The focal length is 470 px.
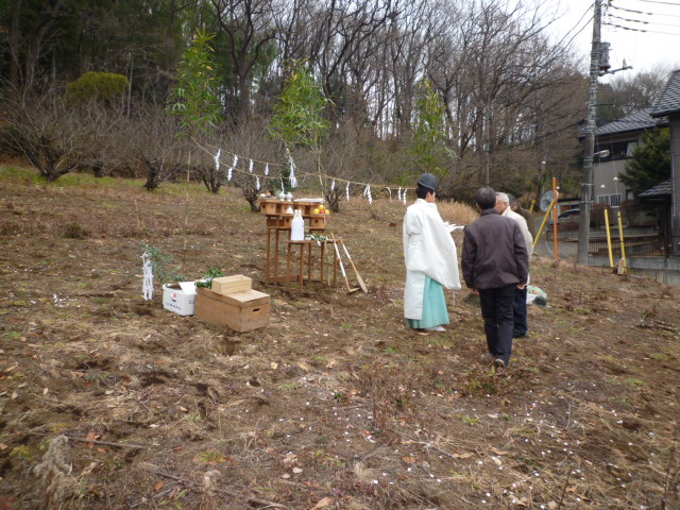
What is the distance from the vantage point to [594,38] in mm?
16062

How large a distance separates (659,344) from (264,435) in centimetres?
540

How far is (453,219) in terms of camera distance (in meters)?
19.0

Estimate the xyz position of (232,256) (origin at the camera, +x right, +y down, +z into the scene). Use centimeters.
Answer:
(-191, 3, 837)

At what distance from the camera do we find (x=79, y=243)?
779cm

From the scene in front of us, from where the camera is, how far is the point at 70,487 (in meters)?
2.32

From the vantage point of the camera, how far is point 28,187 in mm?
12273

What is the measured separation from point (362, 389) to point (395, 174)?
21170mm

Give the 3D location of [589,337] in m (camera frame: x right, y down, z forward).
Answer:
(3.18, 1.05, 6.03)

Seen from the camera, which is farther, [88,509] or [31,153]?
[31,153]

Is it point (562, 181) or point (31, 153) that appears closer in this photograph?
point (31, 153)

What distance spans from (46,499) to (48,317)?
2.68m

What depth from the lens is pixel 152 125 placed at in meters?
16.8

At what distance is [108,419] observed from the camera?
2.98 m

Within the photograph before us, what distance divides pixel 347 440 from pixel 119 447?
4.49ft

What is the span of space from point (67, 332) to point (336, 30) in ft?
95.4

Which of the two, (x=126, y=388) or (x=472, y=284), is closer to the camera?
(x=126, y=388)

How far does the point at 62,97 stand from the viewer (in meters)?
16.6

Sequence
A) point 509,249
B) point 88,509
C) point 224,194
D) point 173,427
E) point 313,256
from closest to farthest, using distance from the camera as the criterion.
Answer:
point 88,509
point 173,427
point 509,249
point 313,256
point 224,194

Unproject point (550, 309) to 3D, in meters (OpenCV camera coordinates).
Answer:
(3.30, 0.86, 7.38)

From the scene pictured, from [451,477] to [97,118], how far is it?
15.2m

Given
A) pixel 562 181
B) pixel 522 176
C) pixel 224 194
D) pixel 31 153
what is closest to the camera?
pixel 31 153

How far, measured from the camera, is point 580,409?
379 centimetres
